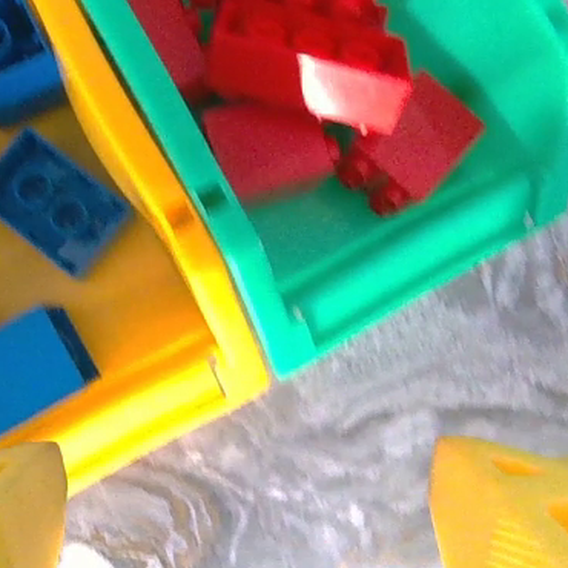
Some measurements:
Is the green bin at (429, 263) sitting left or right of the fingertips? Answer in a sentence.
The side of the gripper that the green bin at (429, 263) is on is the right.
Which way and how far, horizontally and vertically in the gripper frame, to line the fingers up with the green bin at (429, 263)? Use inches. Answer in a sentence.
In the end effector's frame, pointing the fingers straight at the green bin at (429, 263) calls for a shift of 2.5 in right and 0.8 in down.
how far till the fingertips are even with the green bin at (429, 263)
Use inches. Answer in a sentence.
Moving straight along its axis, the tool tip reaches the level of the green bin at (429, 263) after 4.4 in.
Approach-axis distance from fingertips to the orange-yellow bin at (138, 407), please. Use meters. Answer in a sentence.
Measured along the approach axis, the fingertips are short of the orange-yellow bin at (138, 407) by 0.078 m.
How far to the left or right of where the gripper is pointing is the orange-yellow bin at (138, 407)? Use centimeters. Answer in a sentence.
The side offset from the fingertips to the orange-yellow bin at (138, 407) works out to 3.2 cm left.
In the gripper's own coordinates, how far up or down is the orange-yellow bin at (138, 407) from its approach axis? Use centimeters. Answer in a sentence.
The up/down move of the end effector in its own frame that lines it up with the orange-yellow bin at (138, 407) is 5.4 cm down.
